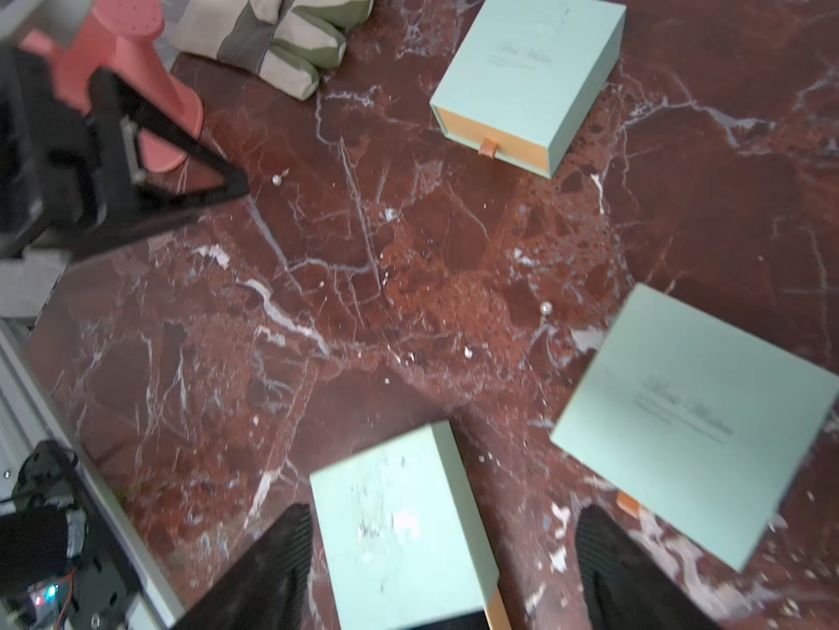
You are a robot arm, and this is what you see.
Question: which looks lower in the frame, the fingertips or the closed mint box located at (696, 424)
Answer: the fingertips

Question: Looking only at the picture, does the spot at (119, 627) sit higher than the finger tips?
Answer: no

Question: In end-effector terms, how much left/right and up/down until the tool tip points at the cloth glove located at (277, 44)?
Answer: left 16.6 centimetres and up 15.6 centimetres

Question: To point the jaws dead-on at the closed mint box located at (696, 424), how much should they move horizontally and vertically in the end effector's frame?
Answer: right 12.0 centimetres and down 3.0 centimetres

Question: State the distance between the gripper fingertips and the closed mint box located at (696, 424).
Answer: 14.1 centimetres

